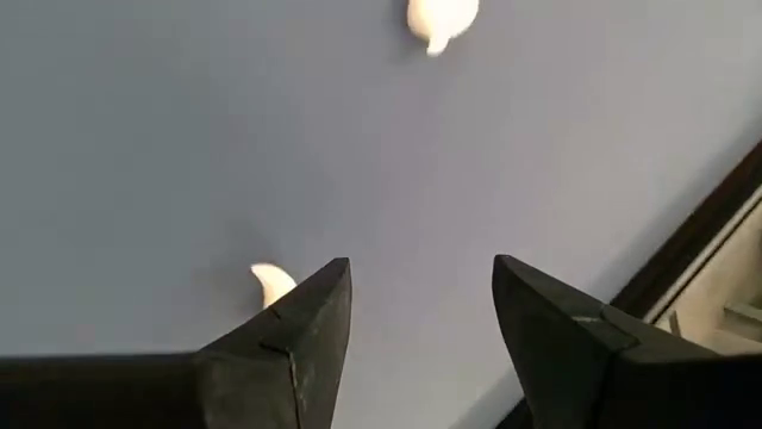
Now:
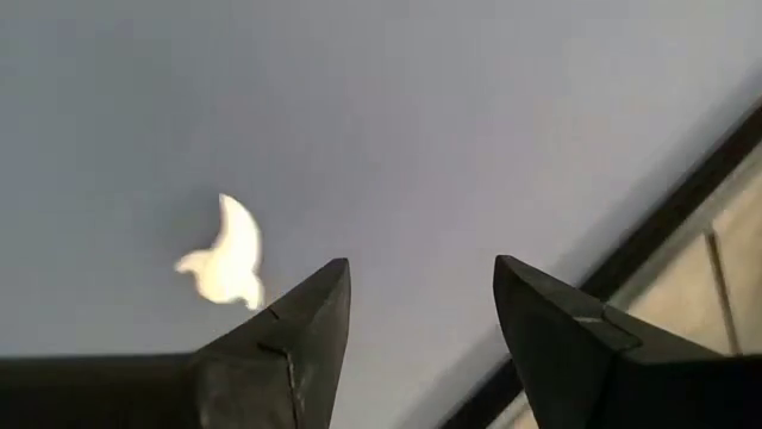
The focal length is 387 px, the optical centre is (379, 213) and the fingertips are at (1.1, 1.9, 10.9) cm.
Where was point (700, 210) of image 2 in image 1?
[677, 284]
